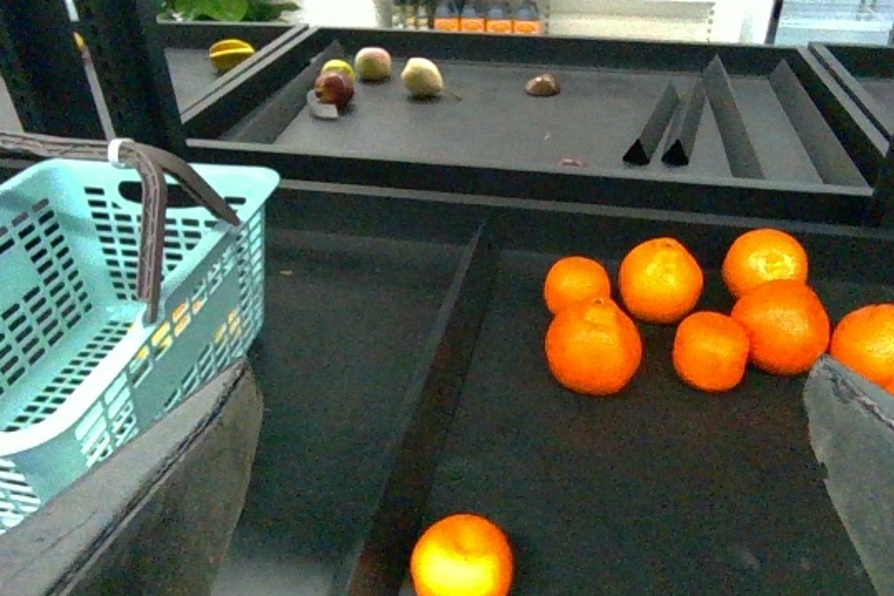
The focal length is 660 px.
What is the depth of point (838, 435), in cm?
9.1
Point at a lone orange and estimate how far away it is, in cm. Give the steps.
Location: (461, 566)
Opposite edges: (411, 564), (514, 564)
Size in the image = 514 - 411 = 103 px
Real size ≈ 7.4 cm
Depth = focal length · real size / size in the image = 660 · 7.4 / 103 = 47.4 cm
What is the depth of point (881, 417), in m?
0.08
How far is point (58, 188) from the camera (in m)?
0.72
